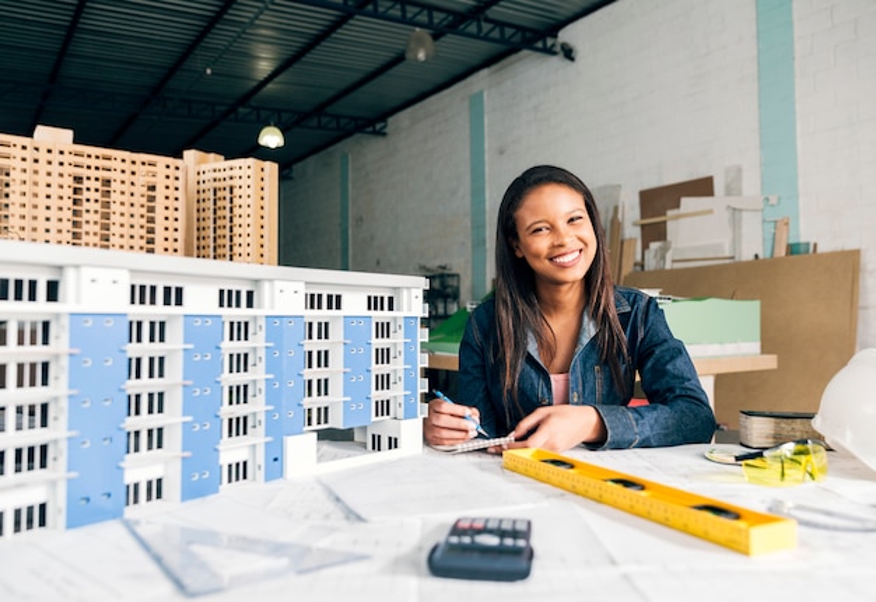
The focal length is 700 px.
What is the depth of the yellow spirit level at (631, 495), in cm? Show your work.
Edges: (502, 462), (795, 545)
Actual size ≈ 39.7 cm
Size in pixels = √((795 − 502)² + (545 − 462)²) = 305 px
Distance = focal length × actual size ÷ size in pixels = 700 × 39.7 ÷ 305 = 91.1 cm
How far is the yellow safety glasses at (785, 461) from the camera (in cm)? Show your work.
Edges: (743, 472), (827, 457)
Actual size ≈ 14.0 cm
Size in pixels = √((827 − 743)² + (472 − 457)²) = 85 px
Distance = focal length × actual size ÷ size in pixels = 700 × 14.0 ÷ 85 = 115.3 cm
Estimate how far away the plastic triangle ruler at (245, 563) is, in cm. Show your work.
Edges: (125, 519), (366, 557)
Actual size ≈ 27.0 cm
Size in pixels = √((366 − 125)² + (557 − 519)²) = 244 px
Distance = focal length × actual size ÷ size in pixels = 700 × 27.0 ÷ 244 = 77.5 cm
